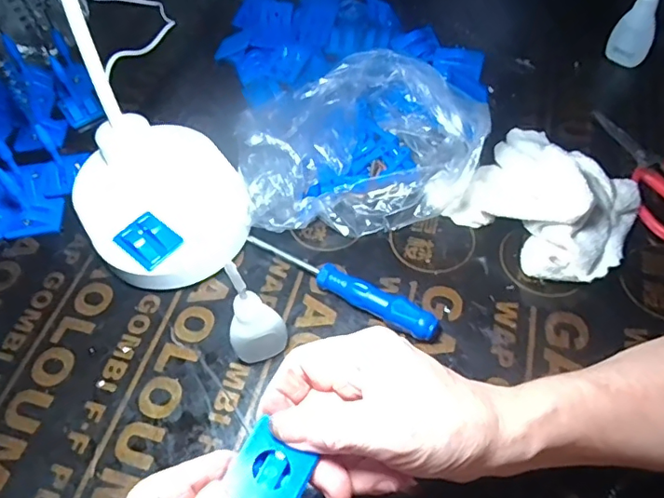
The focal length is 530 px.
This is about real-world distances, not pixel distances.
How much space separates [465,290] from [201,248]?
7.80 inches

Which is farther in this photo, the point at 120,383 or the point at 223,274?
the point at 223,274

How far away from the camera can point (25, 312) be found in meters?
0.39

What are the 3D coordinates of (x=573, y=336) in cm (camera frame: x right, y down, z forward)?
(16.1, 5.8, 35.2)

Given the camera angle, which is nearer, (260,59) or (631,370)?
(631,370)

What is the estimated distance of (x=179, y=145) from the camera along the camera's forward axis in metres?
0.44

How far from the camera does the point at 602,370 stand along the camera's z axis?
28.6 centimetres

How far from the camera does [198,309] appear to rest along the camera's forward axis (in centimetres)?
37.9

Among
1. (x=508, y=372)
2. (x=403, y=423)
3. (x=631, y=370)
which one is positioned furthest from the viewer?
(x=508, y=372)

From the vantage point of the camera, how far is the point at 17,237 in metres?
0.42

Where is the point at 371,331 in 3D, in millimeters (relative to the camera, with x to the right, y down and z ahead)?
(20, 43, 273)

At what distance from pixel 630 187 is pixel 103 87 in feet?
1.29

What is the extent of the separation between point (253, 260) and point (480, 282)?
0.552 feet

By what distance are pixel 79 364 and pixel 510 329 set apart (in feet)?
0.97

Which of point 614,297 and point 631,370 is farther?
point 614,297

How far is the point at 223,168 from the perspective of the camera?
0.42 m

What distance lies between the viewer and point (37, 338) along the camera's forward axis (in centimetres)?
37.3

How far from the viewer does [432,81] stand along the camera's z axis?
17.19 inches

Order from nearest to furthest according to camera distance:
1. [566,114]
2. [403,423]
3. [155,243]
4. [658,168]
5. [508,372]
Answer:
[403,423], [508,372], [155,243], [658,168], [566,114]

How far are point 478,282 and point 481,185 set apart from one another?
0.08 metres

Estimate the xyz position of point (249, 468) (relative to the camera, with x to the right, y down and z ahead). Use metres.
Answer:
(-0.038, 0.102, 0.243)

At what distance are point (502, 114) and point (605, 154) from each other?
0.10m

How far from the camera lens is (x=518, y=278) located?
0.38m
